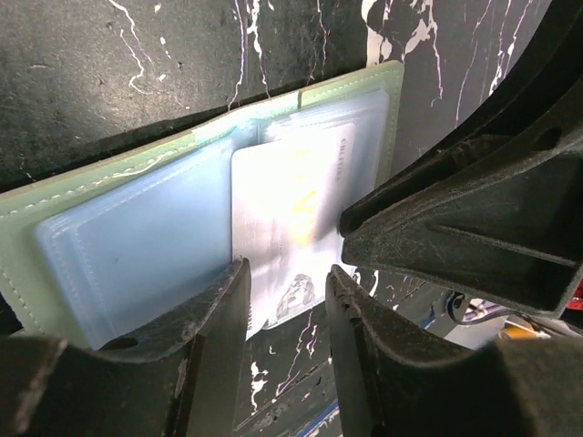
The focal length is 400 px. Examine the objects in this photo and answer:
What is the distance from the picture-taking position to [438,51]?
0.633 feet

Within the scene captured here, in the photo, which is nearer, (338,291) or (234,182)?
(338,291)

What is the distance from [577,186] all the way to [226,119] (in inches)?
4.52

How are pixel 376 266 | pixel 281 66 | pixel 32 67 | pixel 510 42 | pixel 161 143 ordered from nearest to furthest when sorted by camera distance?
1. pixel 32 67
2. pixel 161 143
3. pixel 281 66
4. pixel 376 266
5. pixel 510 42

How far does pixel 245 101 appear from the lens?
0.13 metres

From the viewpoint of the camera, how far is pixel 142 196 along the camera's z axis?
113 mm

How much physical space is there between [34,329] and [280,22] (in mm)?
116

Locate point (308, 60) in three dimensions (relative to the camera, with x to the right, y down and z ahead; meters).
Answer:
(0.006, -0.056, 0.139)

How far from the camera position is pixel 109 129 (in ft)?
0.34

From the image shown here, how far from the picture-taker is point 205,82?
0.12 m

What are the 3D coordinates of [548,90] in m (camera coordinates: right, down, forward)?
(0.091, -0.045, 0.139)

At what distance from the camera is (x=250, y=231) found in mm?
150

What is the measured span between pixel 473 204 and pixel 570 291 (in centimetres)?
4.4

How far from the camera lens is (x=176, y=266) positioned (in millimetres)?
133

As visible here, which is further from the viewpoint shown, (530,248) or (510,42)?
(510,42)

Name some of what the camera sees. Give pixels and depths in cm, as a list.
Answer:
- whitish credit card (290, 195): 15.4 cm

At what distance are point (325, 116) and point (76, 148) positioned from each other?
0.09 m

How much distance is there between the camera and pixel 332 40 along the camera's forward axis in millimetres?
143
